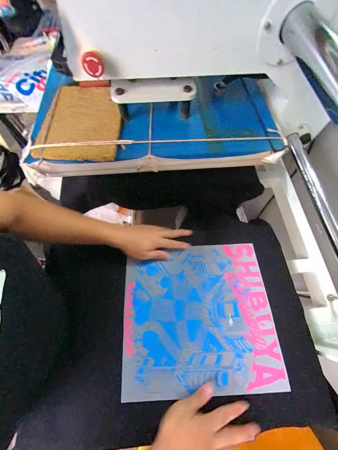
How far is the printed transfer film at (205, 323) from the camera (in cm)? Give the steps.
Opposite edges: (121, 376), (288, 377)
Physical span ≈ 36.4 cm
Span in pixels = √((288 - 121)² + (377 - 376)²) = 167 px
Focal length ≈ 180 px
Distance = focal length × physical span / span in pixels = 180 × 36.4 / 167 = 39.2 cm
